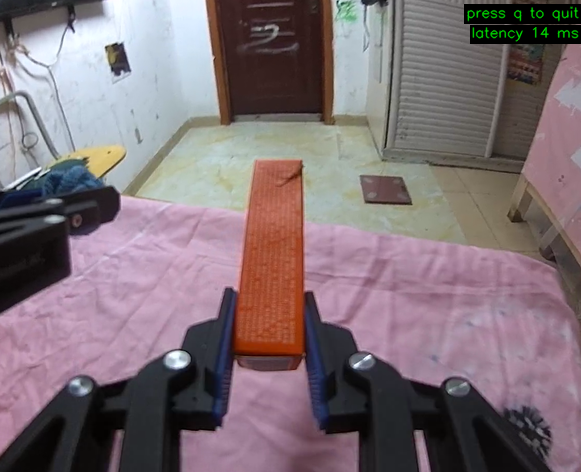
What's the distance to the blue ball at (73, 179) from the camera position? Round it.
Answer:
~5 in.
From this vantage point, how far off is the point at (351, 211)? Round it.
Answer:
~61 in.
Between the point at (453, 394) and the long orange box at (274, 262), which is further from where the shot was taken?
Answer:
The long orange box at (274, 262).
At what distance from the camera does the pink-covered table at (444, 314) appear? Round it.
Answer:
~8 in.
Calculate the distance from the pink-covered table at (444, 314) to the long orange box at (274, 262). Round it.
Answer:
~6 in.
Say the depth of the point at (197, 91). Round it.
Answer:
~90 in.
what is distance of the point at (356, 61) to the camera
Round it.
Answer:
~81 in.
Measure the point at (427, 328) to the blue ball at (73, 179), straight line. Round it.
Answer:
~9 in.
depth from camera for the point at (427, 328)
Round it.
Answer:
~8 in.
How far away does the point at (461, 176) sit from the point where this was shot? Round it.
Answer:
~71 in.
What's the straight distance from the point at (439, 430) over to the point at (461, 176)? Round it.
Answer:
~81 in.
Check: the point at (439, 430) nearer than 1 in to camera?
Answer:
No.
